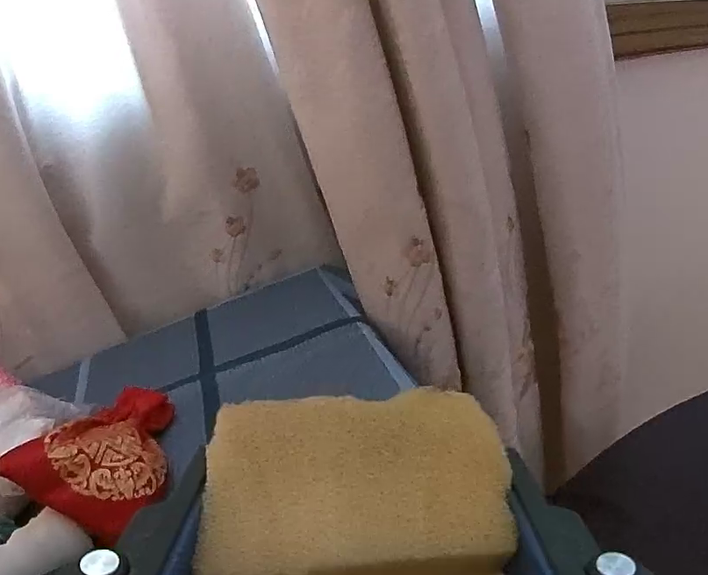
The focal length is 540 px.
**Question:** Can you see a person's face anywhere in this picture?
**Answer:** No, there is no face in view.

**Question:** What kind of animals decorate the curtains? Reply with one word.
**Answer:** Flowers

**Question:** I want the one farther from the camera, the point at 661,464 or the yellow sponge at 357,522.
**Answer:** The point at 661,464

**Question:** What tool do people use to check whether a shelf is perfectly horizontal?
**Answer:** A spirit level

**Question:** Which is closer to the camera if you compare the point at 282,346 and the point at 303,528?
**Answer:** The point at 303,528

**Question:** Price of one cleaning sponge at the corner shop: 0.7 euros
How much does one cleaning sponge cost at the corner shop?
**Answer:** 0.7 euros

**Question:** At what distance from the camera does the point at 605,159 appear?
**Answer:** Roughly 14.1 in

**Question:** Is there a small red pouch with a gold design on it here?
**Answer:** Yes, a red pouch with a gold design is on the left.

